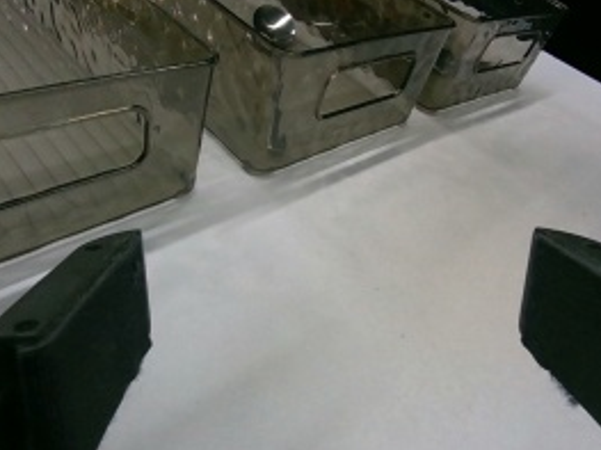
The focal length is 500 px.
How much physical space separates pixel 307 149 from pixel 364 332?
119 millimetres

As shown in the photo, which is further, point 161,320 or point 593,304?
point 161,320

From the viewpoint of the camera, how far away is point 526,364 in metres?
0.23

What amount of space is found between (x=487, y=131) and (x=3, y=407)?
39.1 centimetres

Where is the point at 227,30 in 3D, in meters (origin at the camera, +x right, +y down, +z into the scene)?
(-0.036, -0.097, 0.247)

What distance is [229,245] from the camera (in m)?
0.24

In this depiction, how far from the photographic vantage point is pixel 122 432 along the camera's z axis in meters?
0.17

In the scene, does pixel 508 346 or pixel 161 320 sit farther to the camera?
pixel 508 346

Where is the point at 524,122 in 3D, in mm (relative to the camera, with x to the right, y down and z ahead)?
(191, -88, 421)

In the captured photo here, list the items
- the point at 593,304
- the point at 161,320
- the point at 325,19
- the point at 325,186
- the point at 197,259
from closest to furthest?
the point at 593,304
the point at 161,320
the point at 197,259
the point at 325,186
the point at 325,19

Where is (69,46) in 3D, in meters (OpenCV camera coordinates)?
(-0.147, -0.114, 0.312)

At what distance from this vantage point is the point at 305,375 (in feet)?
0.66

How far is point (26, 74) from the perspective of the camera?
0.29 m

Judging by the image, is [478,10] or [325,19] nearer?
[325,19]

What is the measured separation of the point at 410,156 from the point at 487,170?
0.196 feet

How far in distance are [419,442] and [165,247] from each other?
13.6cm

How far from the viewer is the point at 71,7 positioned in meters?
0.29

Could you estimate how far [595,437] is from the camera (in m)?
0.21

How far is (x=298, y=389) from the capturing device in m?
0.20

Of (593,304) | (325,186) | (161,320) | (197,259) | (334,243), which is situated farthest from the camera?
(325,186)

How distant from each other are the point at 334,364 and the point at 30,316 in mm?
156

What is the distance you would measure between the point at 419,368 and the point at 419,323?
25 millimetres

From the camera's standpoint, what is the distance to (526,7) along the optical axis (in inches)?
17.44
